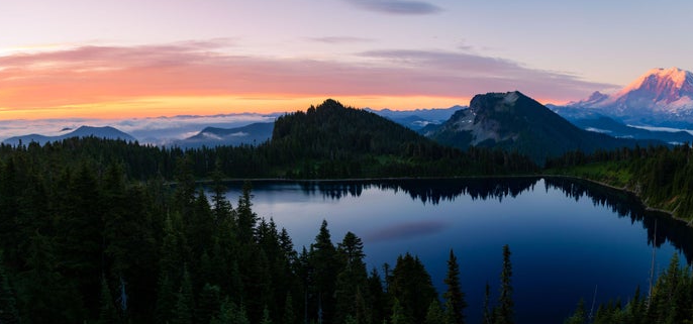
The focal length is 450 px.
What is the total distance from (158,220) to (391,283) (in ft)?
137

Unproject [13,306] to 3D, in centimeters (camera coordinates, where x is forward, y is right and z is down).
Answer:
(4642, -3394, 1472)

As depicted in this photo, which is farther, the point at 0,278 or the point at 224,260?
the point at 224,260

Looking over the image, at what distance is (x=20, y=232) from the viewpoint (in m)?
66.4

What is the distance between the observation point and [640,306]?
68091 millimetres

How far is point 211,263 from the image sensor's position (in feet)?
208

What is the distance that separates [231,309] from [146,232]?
2236cm

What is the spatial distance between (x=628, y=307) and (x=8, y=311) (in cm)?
7944

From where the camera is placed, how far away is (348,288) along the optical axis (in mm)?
63244

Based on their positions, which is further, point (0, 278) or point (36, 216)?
point (36, 216)

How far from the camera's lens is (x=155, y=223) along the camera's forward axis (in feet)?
258

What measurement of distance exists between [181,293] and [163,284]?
568cm

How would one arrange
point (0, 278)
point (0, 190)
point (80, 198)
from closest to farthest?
point (0, 278) < point (80, 198) < point (0, 190)

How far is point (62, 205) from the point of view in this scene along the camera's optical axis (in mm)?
62501

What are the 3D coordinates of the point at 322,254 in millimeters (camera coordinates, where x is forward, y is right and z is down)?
(74637, -3916, 15409)

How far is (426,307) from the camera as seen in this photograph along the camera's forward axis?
6837cm

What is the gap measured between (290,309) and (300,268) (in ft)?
62.9

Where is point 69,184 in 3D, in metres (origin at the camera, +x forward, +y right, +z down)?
(68.15, -41.67, 3.32)

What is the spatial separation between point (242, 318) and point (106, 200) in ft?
94.2

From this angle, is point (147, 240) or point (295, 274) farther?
point (295, 274)

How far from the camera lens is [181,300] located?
49925 millimetres

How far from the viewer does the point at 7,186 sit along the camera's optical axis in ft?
244

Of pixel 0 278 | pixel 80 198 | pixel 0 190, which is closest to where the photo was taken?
pixel 0 278
